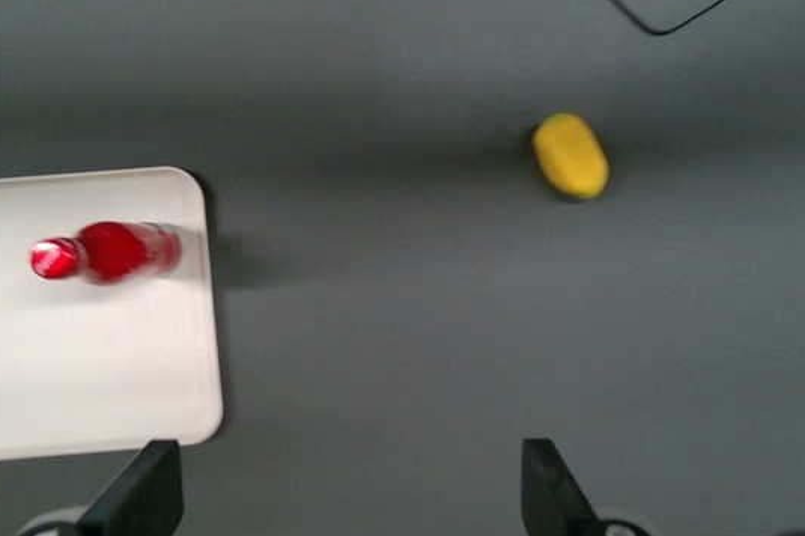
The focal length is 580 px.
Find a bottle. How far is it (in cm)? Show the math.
Pixel: (109, 253)
Endpoints: (106, 222), (106, 283)
Span in the image = 283 − 222 = 61 px
True span ≈ 4.7 cm
Distance = focal length × true span / span in the image = 580 × 4.7 / 61 = 44.7 cm
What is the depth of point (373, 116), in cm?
56.2
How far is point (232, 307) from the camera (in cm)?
56.3
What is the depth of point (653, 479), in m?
0.58
